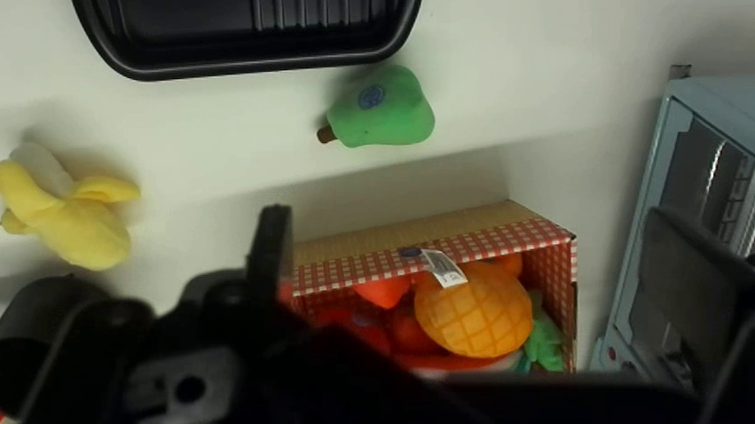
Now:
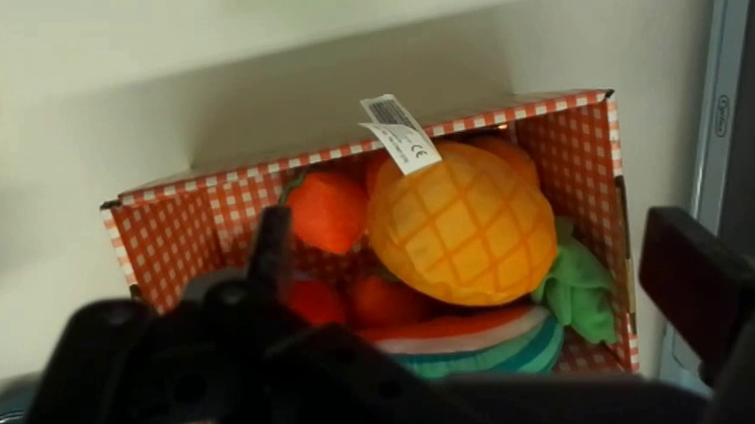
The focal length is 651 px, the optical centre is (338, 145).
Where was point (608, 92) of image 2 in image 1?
[572, 237]
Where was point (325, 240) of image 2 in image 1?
[379, 300]
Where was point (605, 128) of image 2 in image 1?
[568, 254]
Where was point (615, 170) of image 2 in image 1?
[572, 278]
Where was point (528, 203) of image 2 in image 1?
[518, 305]
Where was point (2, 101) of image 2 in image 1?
[159, 203]
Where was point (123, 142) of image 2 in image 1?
[240, 227]
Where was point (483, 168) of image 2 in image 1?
[492, 284]
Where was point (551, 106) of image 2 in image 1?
[536, 245]
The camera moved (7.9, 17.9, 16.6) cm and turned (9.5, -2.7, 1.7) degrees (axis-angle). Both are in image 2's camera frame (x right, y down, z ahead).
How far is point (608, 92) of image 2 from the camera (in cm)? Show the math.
In image 1: (572, 237)
Lens distortion: small
With the camera's turn undone = (572, 237) rotated by (-9.5, 2.7, -1.7) degrees = (621, 346)
Shift in y = 346 - 92 = 254 px
Pixels from centre = 346 - 145 = 201 px
Depth = (focal length * move down - pixels from centre * move ahead) / shift = (651 * 17.9 - 201 * 16.6) / 254 = (11652.9 - 3336.6) / 254 = 8316.3 / 254 = 32.7 cm
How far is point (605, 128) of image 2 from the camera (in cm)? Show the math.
In image 1: (568, 254)
Lens distortion: small
With the camera's turn undone = (568, 254) rotated by (-9.5, 2.7, -1.7) degrees = (619, 364)
Shift in y = 364 - 128 = 236 px
Pixels from centre = 364 - 145 = 219 px
Depth = (focal length * move down - pixels from centre * move ahead) / shift = (651 * 17.9 - 219 * 16.6) / 236 = (11652.9 - 3635.4) / 236 = 8017.5 / 236 = 34.0 cm
